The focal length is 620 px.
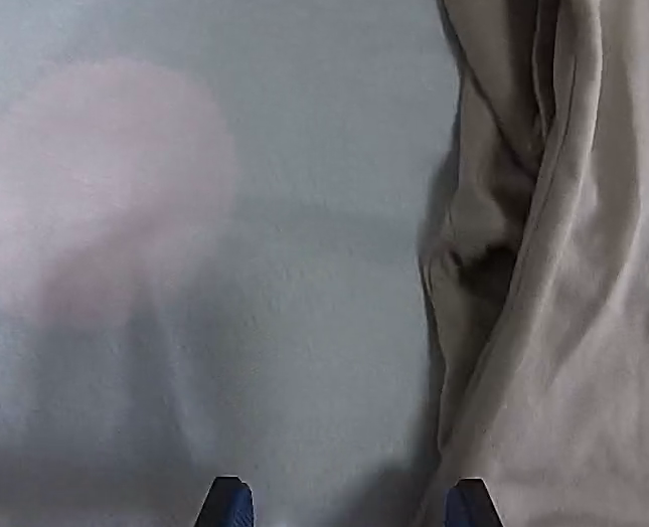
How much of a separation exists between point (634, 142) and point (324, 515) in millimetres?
133

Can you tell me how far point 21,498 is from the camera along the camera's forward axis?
0.12m

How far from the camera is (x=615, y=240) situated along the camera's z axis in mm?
153

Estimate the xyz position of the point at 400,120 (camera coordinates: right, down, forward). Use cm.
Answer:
(2.0, -3.9, 16.2)

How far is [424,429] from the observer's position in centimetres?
14.5

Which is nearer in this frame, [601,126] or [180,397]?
[180,397]

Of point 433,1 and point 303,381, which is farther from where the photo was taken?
point 433,1

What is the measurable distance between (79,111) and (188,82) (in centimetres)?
2.9

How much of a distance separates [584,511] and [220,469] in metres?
0.09

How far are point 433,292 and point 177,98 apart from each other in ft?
0.27

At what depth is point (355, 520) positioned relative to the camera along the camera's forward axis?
137mm

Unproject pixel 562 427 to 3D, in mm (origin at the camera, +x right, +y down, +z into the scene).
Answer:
(59, 40, 141)

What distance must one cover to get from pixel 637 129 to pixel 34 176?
16.5 cm

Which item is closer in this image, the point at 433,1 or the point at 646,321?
the point at 646,321

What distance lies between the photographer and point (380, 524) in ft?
0.45

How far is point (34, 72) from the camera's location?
14.8 cm

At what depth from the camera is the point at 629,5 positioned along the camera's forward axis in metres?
0.18

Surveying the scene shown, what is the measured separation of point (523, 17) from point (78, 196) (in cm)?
13.2

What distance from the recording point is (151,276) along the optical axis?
142mm

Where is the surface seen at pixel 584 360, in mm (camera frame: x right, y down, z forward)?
(66, 24, 146)

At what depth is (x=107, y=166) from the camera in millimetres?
146
